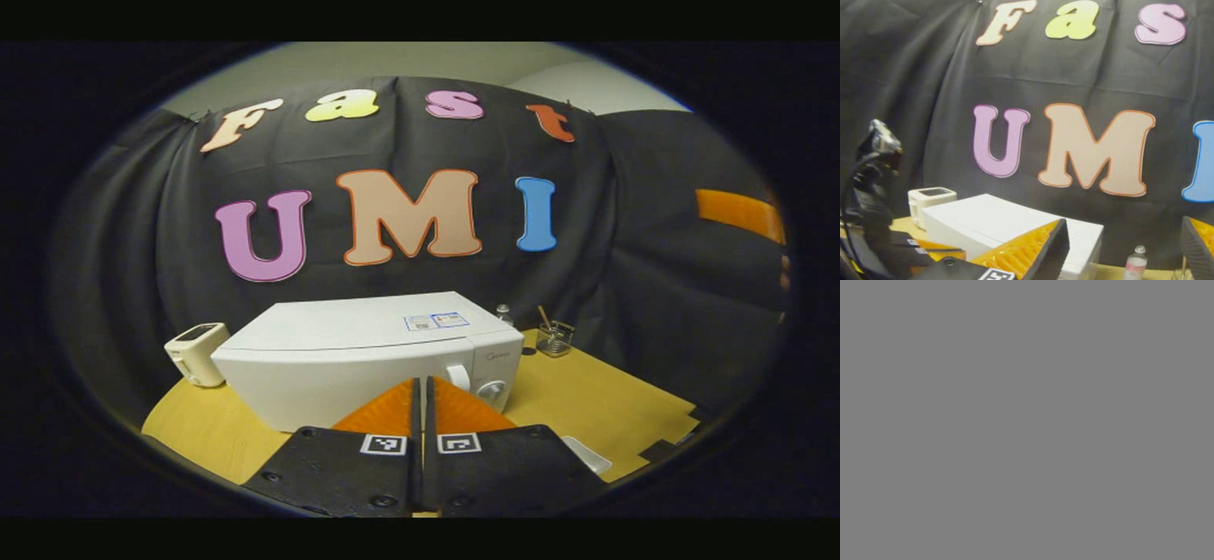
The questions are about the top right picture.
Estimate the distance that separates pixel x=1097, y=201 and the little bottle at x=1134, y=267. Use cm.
27.3 cm

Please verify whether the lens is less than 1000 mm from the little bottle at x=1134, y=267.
yes

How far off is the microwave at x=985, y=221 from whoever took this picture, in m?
0.546 m

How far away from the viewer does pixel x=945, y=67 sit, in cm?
105.2 cm

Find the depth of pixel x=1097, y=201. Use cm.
67.7 cm

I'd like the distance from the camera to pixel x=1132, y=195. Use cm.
62.0 cm

